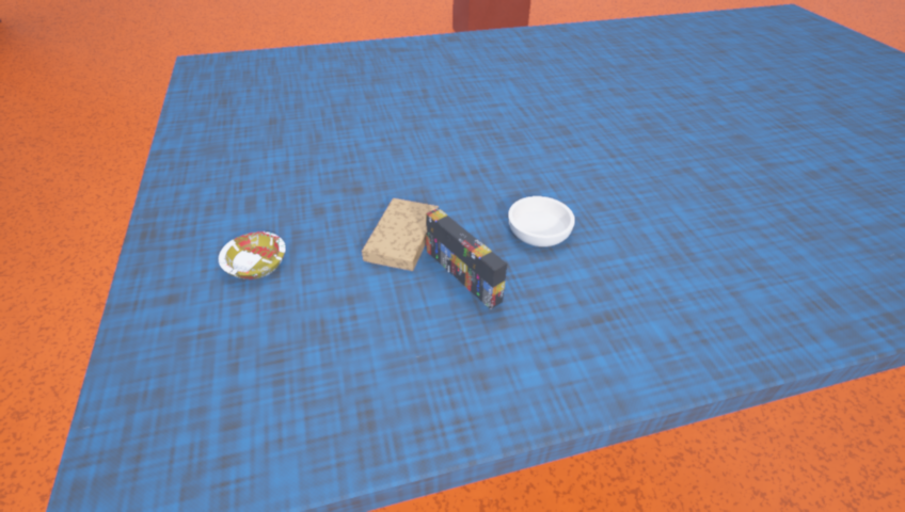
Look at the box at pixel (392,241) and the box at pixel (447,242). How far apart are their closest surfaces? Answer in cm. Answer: Approx. 0.4 cm
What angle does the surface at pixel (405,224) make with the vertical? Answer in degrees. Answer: Approx. 90 degrees
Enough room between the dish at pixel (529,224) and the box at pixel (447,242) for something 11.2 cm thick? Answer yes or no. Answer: No
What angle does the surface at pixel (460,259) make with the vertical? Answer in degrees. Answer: Approx. 0 degrees
